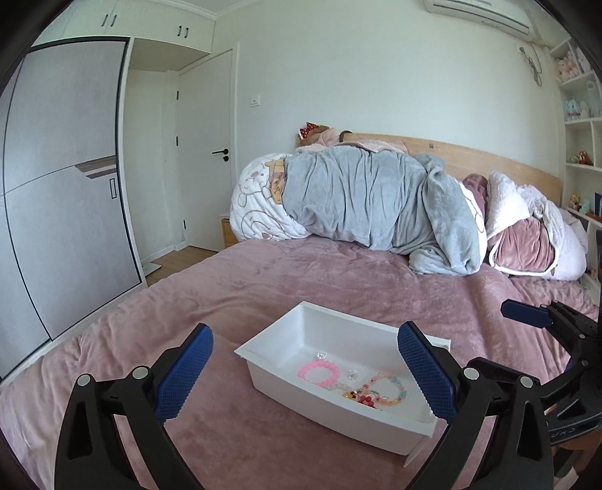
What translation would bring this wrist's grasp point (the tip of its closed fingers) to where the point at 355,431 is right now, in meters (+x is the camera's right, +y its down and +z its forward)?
(0.070, 0.190, 0.108)

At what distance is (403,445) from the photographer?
195 millimetres

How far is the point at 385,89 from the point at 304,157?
0.816 meters

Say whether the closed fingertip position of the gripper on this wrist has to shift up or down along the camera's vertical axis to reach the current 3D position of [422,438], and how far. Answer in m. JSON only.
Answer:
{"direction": "down", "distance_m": 0.161}

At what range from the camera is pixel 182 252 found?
2.314 m

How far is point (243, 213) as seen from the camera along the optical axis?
3.136 ft

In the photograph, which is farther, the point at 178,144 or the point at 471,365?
the point at 178,144

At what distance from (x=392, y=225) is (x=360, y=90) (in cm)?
101.3

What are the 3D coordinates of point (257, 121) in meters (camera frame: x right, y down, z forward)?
(-0.355, -1.086, 1.556)

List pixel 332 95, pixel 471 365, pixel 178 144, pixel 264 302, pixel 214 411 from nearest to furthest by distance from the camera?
1. pixel 471 365
2. pixel 214 411
3. pixel 264 302
4. pixel 332 95
5. pixel 178 144

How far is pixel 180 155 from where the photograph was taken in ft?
6.673

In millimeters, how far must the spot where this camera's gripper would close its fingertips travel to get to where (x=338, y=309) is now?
465

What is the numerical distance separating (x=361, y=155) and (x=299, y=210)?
0.363m

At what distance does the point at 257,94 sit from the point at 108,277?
5.813 feet

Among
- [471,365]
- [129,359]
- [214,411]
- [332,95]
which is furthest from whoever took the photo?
[332,95]

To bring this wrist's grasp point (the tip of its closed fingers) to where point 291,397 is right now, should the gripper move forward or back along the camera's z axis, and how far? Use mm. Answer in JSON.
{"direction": "forward", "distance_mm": 157}

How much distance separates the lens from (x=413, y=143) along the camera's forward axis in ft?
3.744

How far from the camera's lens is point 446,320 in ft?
1.526

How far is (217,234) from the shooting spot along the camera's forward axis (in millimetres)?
2194

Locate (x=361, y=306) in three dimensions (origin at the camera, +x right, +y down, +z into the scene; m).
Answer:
(0.151, 0.119, 0.581)

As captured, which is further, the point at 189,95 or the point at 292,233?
the point at 189,95

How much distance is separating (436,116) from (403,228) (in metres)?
0.893

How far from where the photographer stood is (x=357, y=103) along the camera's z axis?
121.4cm

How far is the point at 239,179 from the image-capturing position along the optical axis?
101.9cm

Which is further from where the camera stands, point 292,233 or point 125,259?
point 125,259

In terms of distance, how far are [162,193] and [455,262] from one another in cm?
255.6

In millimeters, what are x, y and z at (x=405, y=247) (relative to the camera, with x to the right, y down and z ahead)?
(399, -50, 837)
